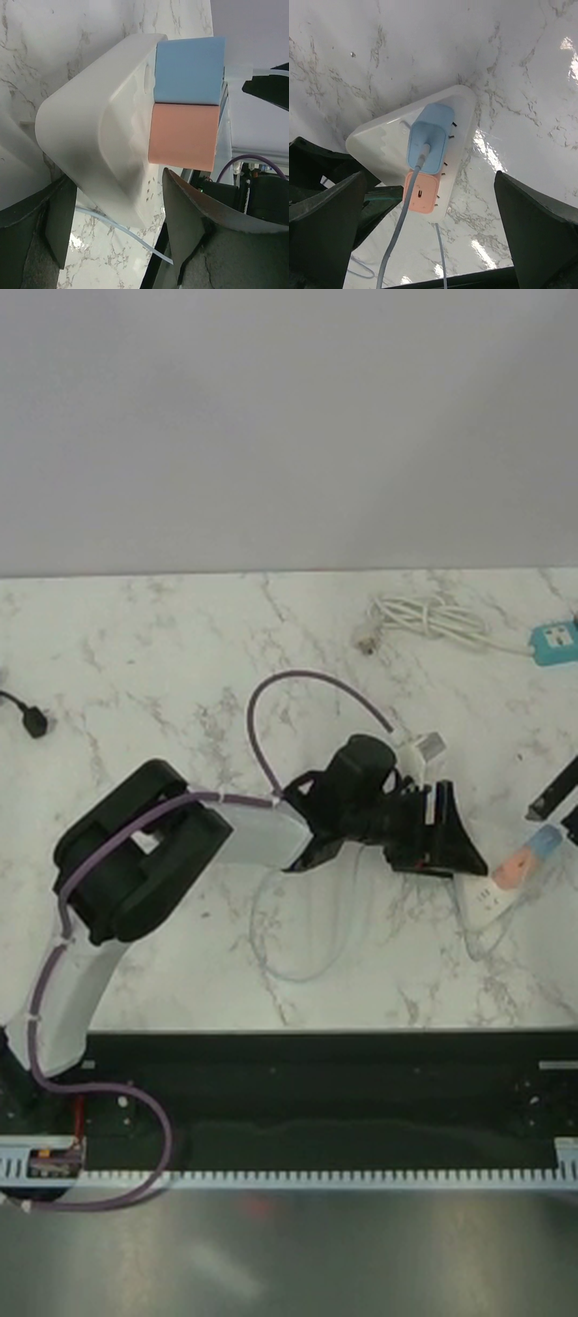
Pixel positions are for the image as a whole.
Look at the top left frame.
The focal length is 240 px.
is the pink plug located at column 184, row 135 thinner than 1.9 cm across

no

From the camera, how far is the pink plug located at column 184, row 135?

In this image, the depth of the pink plug located at column 184, row 135 is roughly 15.2 cm.

If I'm looking through this camera, how far away is the strip located at column 94, row 138?

The depth of the strip located at column 94, row 138 is 8.9 cm.

